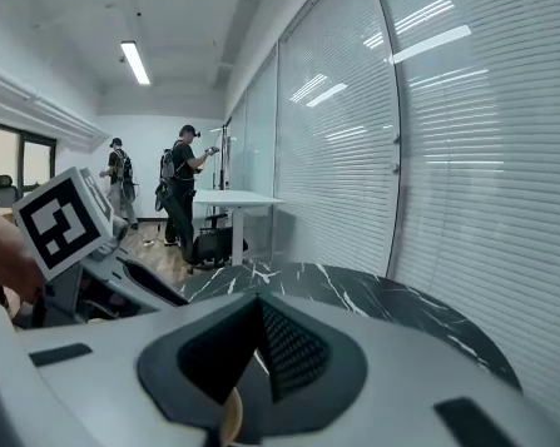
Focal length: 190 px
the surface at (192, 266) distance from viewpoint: 1.99 m
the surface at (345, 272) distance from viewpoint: 0.65 m
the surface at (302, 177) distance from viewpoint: 1.21 m
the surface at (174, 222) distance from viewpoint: 1.44 m
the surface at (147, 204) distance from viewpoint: 3.57 m
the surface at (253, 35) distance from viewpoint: 1.85 m
